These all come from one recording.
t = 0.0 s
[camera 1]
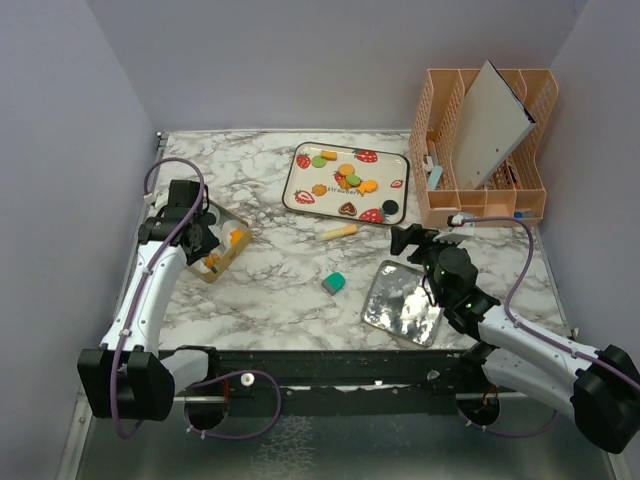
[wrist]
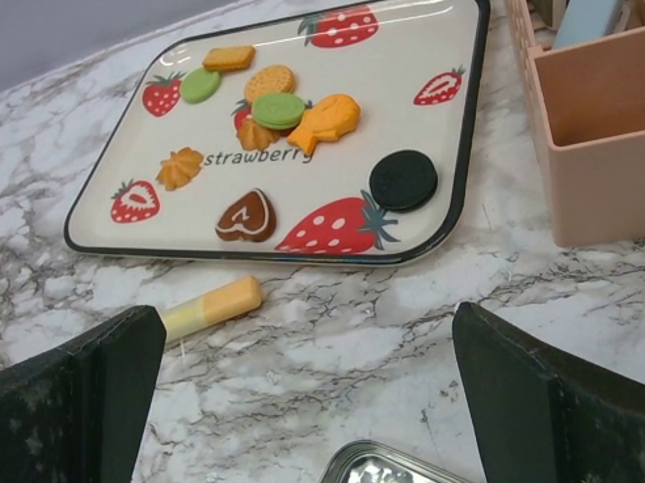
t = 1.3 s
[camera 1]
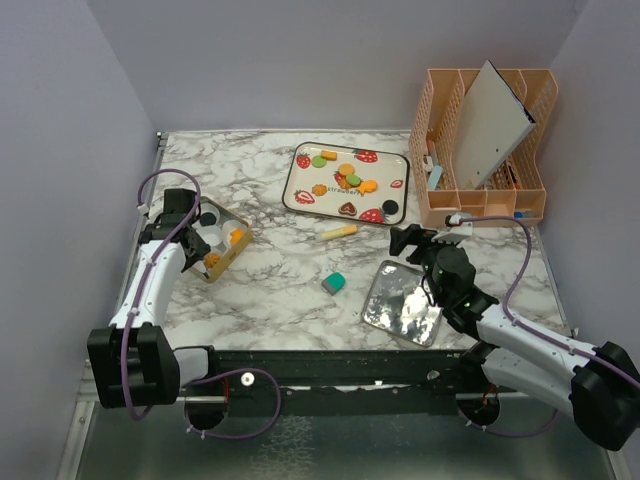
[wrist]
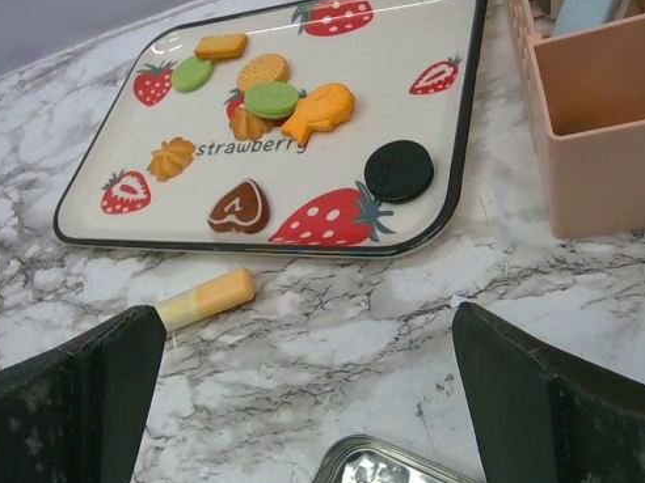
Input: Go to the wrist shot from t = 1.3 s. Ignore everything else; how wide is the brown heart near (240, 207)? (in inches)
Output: About 1.7 in, judging by the image.
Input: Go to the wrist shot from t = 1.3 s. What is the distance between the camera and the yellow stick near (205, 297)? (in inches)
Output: It's about 13.5 in away.
